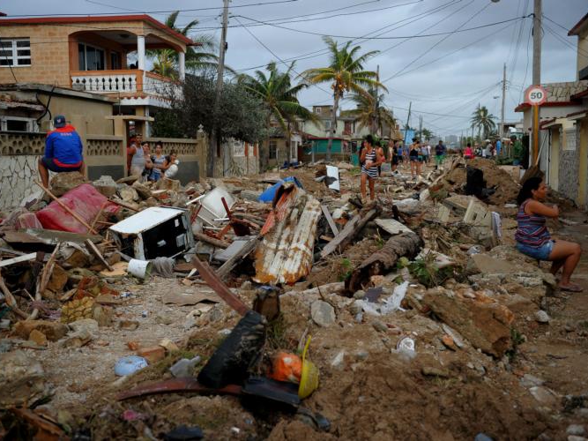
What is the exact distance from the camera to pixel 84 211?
874 centimetres

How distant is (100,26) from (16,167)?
45.2 ft

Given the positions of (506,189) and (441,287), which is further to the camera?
(506,189)

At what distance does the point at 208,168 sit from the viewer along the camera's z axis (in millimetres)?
23740

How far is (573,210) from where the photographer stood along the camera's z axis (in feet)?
47.7

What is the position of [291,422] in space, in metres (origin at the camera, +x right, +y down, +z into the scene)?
(-0.02, 1.28, 3.54)

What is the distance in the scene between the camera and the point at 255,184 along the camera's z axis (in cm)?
1860

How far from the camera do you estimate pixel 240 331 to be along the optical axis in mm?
3806

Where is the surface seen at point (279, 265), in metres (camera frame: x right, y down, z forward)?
(-0.21, 0.62, 7.71)

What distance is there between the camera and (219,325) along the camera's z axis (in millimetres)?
4941

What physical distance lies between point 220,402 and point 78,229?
18.3ft

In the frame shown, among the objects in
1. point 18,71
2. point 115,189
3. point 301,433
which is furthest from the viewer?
point 18,71

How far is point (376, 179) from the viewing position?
23.0 metres

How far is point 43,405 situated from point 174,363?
3.10 feet

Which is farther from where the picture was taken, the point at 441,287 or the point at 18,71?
the point at 18,71

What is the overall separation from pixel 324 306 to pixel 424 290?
1.17 meters

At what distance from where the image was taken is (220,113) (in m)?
24.6

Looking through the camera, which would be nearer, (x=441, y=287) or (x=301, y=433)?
(x=301, y=433)

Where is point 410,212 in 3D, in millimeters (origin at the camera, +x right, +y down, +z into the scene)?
(2260, -163, 10829)

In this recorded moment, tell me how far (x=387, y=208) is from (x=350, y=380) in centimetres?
642

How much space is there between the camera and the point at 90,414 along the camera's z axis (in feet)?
12.0

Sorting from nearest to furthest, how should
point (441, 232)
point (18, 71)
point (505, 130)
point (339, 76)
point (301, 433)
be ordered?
point (301, 433)
point (441, 232)
point (18, 71)
point (339, 76)
point (505, 130)

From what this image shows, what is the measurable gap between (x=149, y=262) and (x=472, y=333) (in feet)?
15.6
